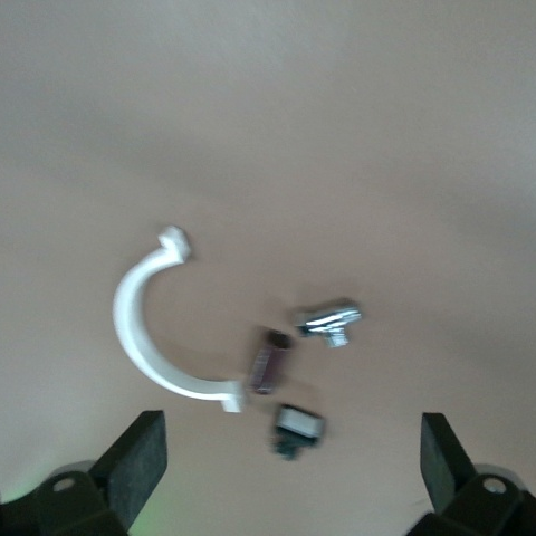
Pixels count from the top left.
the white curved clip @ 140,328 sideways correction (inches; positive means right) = -7.1
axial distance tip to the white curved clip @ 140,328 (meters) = 0.286
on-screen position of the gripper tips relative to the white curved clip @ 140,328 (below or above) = below
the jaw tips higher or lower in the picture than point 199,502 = higher
